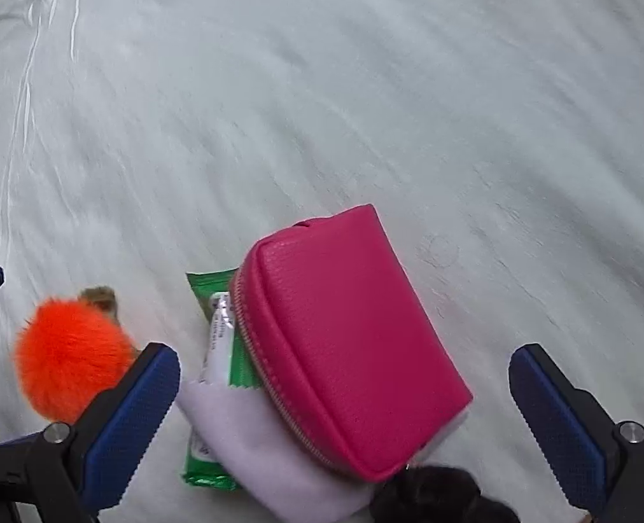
(1) Is it more than 8.6 inches from the camera to the green wipes pack at <208, 464>?
A. Yes
B. No
Solution: B. No
(2) How far is the spot at pixel <95, 379> beyond the black scrunchie at <442, 521> as seen from the camera?
A. 0.8 inches
B. 1.2 inches
Solution: B. 1.2 inches
(3) Camera distance of the lilac cloth at <277, 464>?
A. 3.4 inches
B. 5.5 inches
Solution: B. 5.5 inches
(4) The spot at pixel <220, 485> closer than 11 inches to the lens?
A. No
B. Yes
Solution: B. Yes
(5) What's the distance to the sheet at <405, 56> from the camera position?
A. 7.9 inches
B. 2.6 inches
C. 13.5 inches
D. 4.6 inches
Solution: A. 7.9 inches
(6) Pick the nearer of the spot at pixel <410, 271> and the spot at pixel <108, 152>.
A. the spot at pixel <108, 152>
B. the spot at pixel <410, 271>
Solution: B. the spot at pixel <410, 271>
(7) How far away from the viewer does the pom-pom at <70, 362> sit?
A. 6.3 inches
B. 11.9 inches
C. 22.5 inches
Solution: A. 6.3 inches
(8) What's the distance from my viewpoint to the pink zip pouch at <351, 343>?
A. 8.4 inches
B. 14.0 inches
C. 23.2 inches
D. 5.1 inches
Solution: D. 5.1 inches
